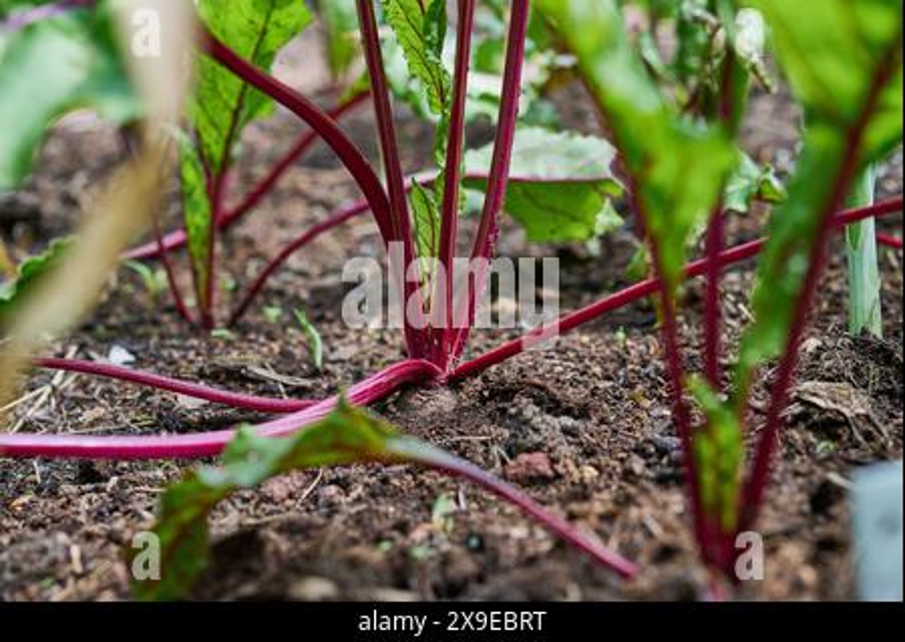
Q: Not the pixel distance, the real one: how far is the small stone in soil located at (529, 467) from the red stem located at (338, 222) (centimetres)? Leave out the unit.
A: 19.2
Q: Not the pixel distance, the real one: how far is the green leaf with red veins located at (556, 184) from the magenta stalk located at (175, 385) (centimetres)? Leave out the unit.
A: 15.9
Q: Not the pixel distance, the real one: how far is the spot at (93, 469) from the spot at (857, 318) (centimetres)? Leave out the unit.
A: 22.6
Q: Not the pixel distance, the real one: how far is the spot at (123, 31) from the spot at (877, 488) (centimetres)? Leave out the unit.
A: 19.8
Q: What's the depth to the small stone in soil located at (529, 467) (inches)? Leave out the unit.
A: 18.2
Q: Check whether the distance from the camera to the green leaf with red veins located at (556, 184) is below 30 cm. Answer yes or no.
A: no
